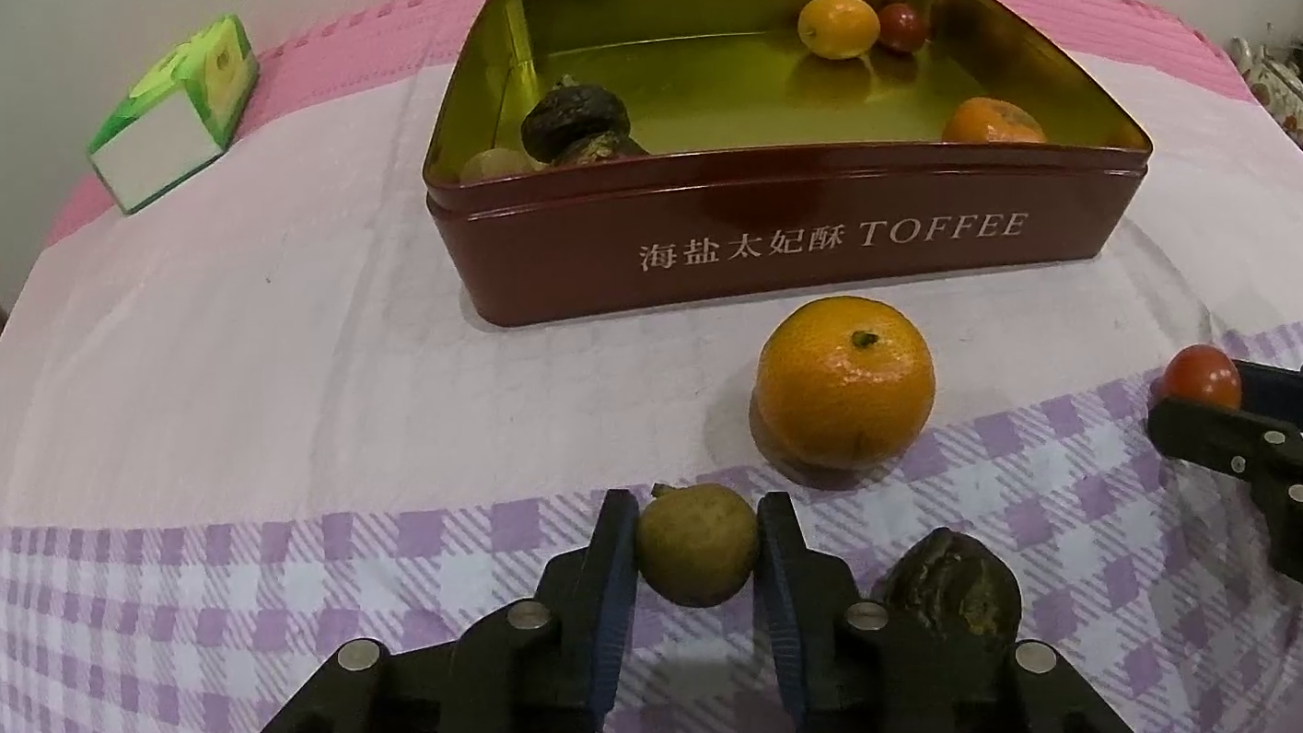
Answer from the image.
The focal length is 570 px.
<question>Do you think the orange at (847, 382) is too wide for the gripper fingers if they open to 2.6 centimeters? Write 1 for yes and 0 for no.</question>
<answer>1</answer>
<question>Which way in the image, up or down, should the robot move the small olive-brown round fruit at (699, 532) to put it at the orange at (847, 382)?</question>
<answer>up</answer>
